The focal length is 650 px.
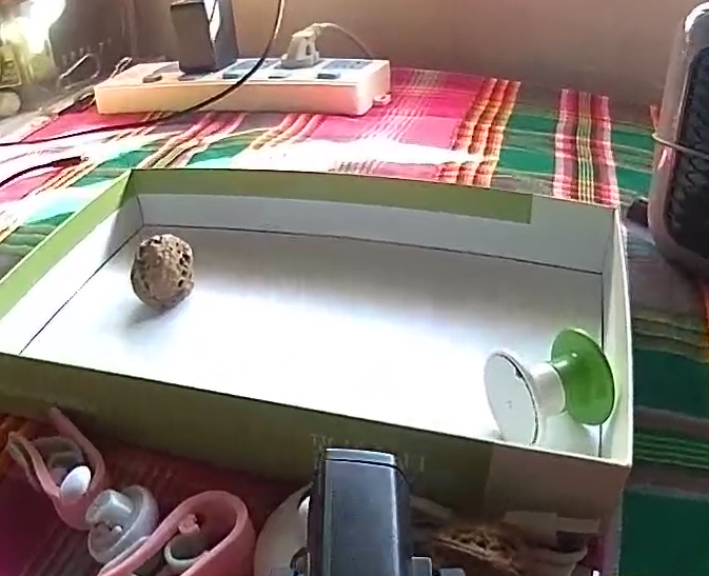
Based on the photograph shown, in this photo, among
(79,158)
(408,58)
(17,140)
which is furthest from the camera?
(408,58)

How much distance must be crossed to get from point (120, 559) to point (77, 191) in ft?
1.003

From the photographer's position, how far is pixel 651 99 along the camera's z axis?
0.558 meters

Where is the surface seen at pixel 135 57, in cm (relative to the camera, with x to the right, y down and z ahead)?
(-25.7, -28.7, 71.7)

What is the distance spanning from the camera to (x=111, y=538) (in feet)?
0.530

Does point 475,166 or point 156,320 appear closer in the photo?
point 156,320

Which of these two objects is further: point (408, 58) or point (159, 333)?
point (408, 58)

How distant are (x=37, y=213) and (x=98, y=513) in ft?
0.898

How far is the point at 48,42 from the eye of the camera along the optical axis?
23.47 inches

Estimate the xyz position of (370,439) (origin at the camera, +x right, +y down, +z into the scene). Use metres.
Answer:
(0.004, 0.041, 0.171)

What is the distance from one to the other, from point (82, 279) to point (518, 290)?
0.201 metres

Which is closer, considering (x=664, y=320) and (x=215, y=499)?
(x=215, y=499)

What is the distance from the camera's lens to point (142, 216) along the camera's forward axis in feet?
1.110

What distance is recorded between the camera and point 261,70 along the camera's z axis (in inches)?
20.28

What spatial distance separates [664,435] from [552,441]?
0.043m

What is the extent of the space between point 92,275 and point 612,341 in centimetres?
23.8

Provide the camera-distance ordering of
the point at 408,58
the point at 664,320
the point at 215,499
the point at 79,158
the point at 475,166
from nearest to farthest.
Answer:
1. the point at 215,499
2. the point at 664,320
3. the point at 475,166
4. the point at 79,158
5. the point at 408,58

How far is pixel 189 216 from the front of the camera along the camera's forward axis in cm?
33.0

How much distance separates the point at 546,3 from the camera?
558 mm

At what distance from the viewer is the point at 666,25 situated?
1.702ft

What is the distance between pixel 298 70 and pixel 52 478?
1.309ft

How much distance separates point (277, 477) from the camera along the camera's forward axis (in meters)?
0.193

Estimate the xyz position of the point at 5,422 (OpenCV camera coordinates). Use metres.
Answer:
(-0.137, 0.047, 0.225)
